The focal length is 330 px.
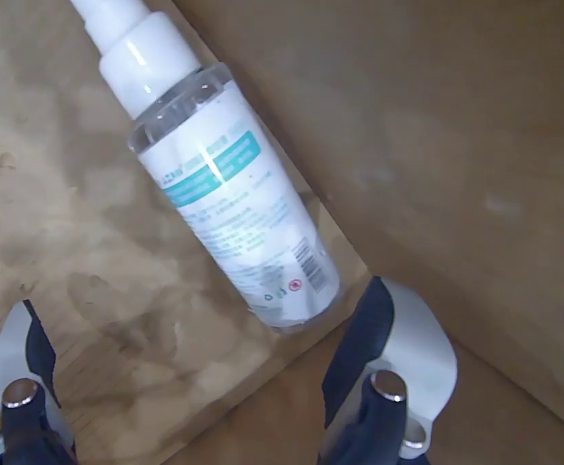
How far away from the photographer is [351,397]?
0.265ft

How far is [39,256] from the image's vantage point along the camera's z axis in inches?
4.77

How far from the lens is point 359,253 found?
0.582ft

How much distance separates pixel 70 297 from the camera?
132 millimetres

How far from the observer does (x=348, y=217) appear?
14.5cm

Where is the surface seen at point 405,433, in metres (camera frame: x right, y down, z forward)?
(0.026, 0.044, 0.073)

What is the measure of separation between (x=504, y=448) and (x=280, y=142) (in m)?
0.135

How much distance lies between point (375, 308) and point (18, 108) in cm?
13.8

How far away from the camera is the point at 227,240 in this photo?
0.112 metres

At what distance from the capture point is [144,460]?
7.04 inches

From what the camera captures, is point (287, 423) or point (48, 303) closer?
point (48, 303)

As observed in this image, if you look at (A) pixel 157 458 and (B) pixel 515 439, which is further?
(A) pixel 157 458

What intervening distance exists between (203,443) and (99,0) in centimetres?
21.6

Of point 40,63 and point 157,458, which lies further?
point 157,458

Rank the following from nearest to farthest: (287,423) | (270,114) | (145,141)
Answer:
(145,141) → (270,114) → (287,423)

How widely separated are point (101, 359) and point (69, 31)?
14.3 cm

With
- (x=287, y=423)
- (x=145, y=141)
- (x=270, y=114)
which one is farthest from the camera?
(x=287, y=423)

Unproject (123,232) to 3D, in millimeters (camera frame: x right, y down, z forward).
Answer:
(-69, 1, 132)

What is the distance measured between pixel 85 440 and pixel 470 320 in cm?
19.9

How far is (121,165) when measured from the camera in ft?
0.404

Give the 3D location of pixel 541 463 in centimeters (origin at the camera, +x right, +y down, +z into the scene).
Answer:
(8.1, 7.2, 10.6)

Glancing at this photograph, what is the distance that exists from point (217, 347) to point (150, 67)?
0.135 metres

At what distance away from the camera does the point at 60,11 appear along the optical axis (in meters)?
0.100
